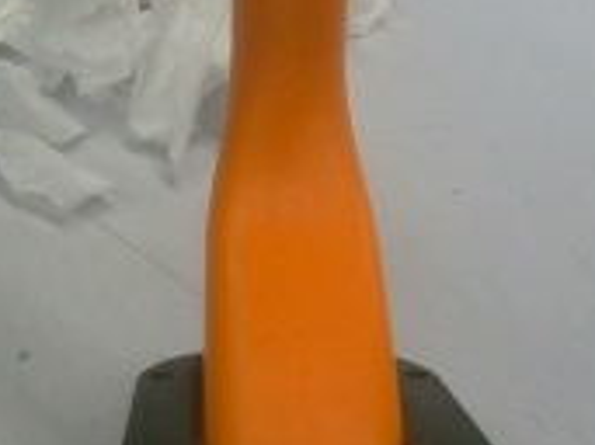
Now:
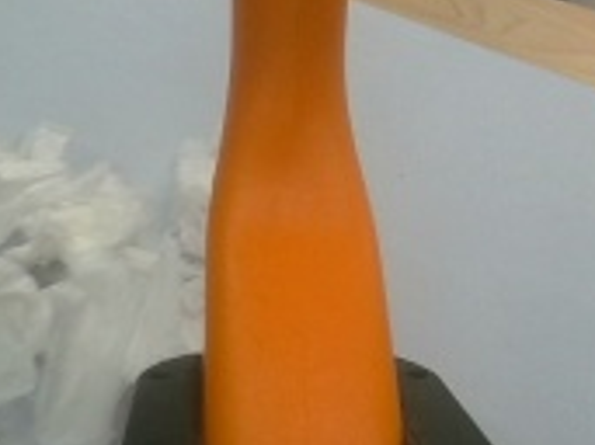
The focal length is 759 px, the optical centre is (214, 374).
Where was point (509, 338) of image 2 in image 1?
[556, 83]
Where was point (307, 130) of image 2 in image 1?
moved
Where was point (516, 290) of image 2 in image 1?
[566, 47]
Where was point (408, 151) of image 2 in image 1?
out of view
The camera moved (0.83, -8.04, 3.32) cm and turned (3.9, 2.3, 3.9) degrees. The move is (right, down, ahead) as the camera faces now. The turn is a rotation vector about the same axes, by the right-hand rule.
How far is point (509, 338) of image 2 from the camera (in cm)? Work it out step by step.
Same point in image 1: (556, 83)
Lens distortion: small
Corrected for the turn = (556, 83) rotated by (-3.9, -2.3, -3.9) degrees = (494, 125)
Parallax in y = 125 - 338 = -213 px
Pixels from centre = 125 - 374 = -249 px
Depth = (focal length * move down - pixels from centre * move ahead) / parallax = (759 * (-8.04) - (-249) * 3.32) / (-213) = (-6102.36 - (-826.68)) / (-213) = -5275.68 / (-213) = 24.8 cm
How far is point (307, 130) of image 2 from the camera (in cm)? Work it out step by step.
Same point in image 1: it moved, so can't triangulate
Depth ≈ 11.0 cm
